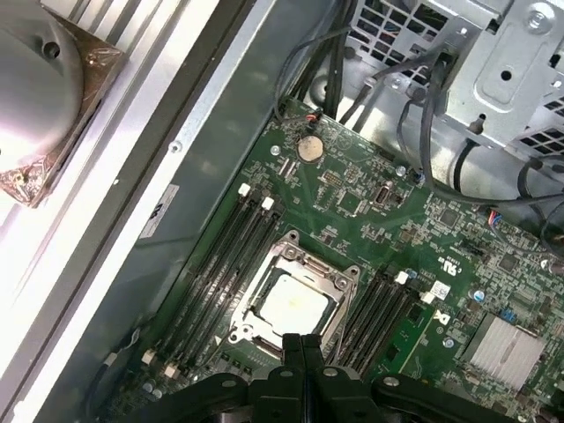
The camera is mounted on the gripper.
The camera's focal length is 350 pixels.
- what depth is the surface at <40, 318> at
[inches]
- 5.1 inches
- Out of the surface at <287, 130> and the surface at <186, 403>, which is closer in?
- the surface at <186, 403>
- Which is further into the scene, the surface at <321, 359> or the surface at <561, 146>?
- the surface at <561, 146>
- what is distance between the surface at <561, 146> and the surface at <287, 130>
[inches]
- 8.1 inches
